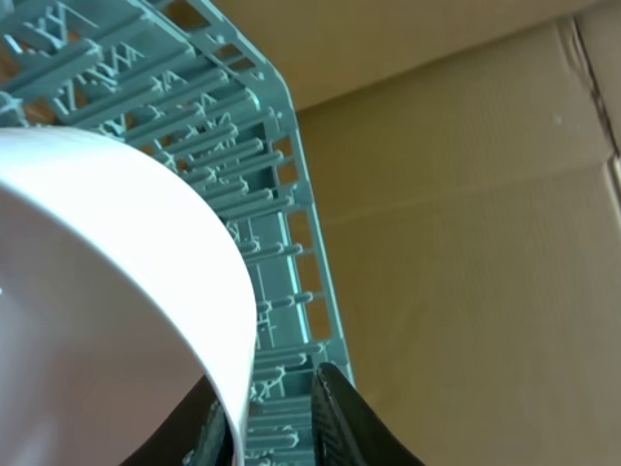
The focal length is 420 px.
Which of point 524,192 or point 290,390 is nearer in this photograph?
point 290,390

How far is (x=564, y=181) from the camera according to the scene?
0.599 meters

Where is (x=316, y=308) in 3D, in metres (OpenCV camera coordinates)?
(0.006, 0.091, 0.509)

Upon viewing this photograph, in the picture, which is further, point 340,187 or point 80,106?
point 340,187

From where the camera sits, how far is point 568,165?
59.9 centimetres

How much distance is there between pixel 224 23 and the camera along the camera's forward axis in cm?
38.4

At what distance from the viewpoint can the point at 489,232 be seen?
2.033ft

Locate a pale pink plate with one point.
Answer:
(31,285)

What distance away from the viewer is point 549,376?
58.5cm

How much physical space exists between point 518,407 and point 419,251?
0.798 feet

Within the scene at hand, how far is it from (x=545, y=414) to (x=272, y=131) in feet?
1.692

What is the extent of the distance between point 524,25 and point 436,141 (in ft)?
0.618

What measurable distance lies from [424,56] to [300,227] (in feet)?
1.041

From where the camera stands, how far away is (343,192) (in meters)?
0.684

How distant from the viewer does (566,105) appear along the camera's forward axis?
60.3 centimetres

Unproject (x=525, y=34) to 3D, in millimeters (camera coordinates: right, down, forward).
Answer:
(304, -283, 620)

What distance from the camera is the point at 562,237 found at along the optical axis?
0.595 m
